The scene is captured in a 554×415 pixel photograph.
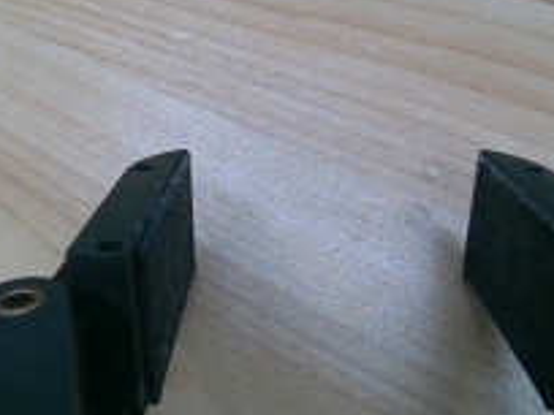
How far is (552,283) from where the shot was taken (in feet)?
0.233

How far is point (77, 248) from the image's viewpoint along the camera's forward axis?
0.213 ft

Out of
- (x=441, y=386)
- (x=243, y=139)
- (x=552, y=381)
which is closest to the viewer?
(x=552, y=381)

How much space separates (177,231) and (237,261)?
0.026 m

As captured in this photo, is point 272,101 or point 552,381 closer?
point 552,381

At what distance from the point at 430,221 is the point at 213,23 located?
0.220 ft

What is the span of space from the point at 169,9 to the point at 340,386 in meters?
0.092

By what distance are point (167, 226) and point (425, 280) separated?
51mm

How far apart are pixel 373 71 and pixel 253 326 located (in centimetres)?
6.1

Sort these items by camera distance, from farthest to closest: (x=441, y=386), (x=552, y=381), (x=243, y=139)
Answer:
1. (x=243, y=139)
2. (x=441, y=386)
3. (x=552, y=381)

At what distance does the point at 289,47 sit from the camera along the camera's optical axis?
131mm

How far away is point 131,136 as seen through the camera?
121 mm

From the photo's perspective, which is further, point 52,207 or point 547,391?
point 52,207

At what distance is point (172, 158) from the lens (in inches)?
3.50

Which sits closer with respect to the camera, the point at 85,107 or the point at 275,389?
the point at 275,389

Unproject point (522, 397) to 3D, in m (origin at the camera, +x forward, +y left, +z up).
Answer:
(0.097, -0.040, -0.031)

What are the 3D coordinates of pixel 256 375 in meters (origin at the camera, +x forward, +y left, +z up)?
(0.099, 0.003, -0.028)

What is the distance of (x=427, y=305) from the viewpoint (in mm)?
104

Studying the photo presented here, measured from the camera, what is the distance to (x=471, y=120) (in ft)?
0.398

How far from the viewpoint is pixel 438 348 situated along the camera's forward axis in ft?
0.330

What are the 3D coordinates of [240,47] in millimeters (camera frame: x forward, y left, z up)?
(131, 8, 36)

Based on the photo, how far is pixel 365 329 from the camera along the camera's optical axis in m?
0.102
